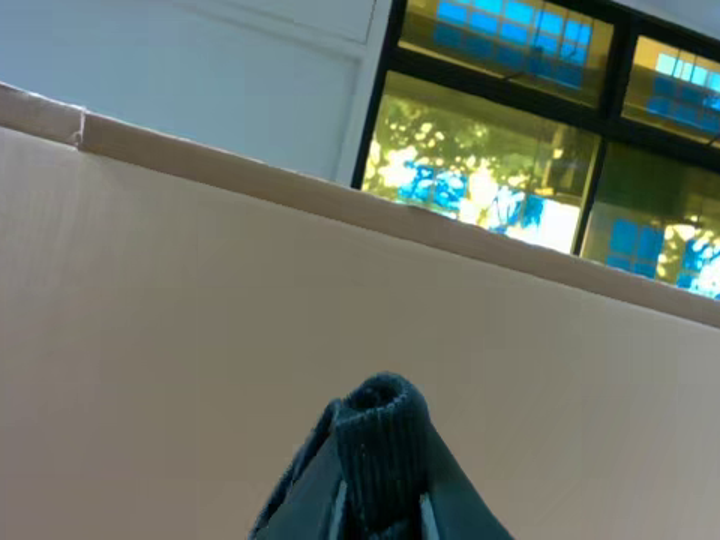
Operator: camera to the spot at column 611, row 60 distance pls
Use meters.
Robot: Close to 2.413 meters.
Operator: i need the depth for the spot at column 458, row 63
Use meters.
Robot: Roughly 2.334 meters from the viewpoint.
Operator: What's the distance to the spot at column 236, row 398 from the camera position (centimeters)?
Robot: The depth is 46.3 centimeters.
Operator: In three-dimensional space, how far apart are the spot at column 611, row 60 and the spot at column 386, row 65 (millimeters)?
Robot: Approximately 1178 millimeters.
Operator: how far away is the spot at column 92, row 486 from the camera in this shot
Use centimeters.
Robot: About 45.2 centimeters.
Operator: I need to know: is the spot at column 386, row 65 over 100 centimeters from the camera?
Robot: yes
